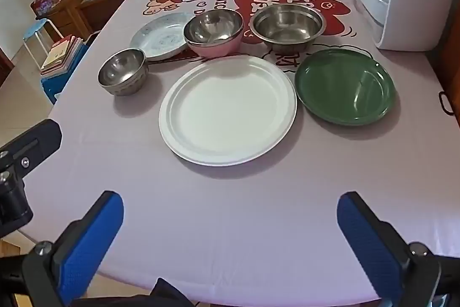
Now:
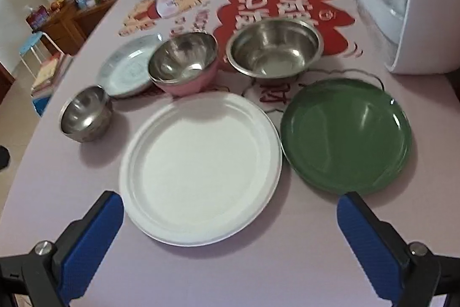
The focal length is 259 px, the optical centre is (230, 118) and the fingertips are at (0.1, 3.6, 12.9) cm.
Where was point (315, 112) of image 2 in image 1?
[321, 70]
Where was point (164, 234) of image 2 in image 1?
[201, 157]
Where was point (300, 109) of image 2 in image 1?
[310, 68]
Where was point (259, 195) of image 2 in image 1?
[280, 128]
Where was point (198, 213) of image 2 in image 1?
[230, 141]
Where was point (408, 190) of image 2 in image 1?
[394, 130]
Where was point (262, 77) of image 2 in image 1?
[280, 44]
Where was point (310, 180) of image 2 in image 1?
[319, 117]
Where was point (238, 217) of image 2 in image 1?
[262, 143]
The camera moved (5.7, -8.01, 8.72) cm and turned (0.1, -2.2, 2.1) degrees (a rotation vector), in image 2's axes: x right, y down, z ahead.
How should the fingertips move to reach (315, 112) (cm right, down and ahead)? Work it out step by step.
Match in image 1: (321, 70)
Lens distortion: small
With the camera's turn undone = (321, 70) rotated by (-0.1, 2.2, -2.1) degrees = (330, 66)
Shift in y = 66 - 112 = -46 px
Pixels from centre = 66 - 118 = -52 px
Depth = (focal length × move down - pixels from centre × move ahead) / shift = (259 × (-8.01) - (-52) × 8.72) / (-46) = (-2074.59 - (-453.44)) / (-46) = -1621.15 / (-46) = 35.2 cm
Right of the camera ≈ 12.0 cm
Down from the camera ≈ -0.9 cm
From the fingertips = (right, down, depth) - fingertips = (12.0, -0.9, 35.2) - (0.1, 3.6, 12.9) = (11.9, -4.5, 22.3) cm
Between the fingers? no
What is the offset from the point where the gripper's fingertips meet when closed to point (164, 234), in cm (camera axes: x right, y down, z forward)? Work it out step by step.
Match in image 1: (201, 157)
Lens distortion: too large to triangulate
Depth by eye ≈ 28.7 cm
Right of the camera ≈ -8.0 cm
Down from the camera ≈ 14.2 cm
From the fingertips = (right, down, depth) - fingertips = (-8.0, 14.2, 28.7) - (0.1, 3.6, 12.9) = (-8.1, 10.6, 15.8) cm
Between the fingers? no
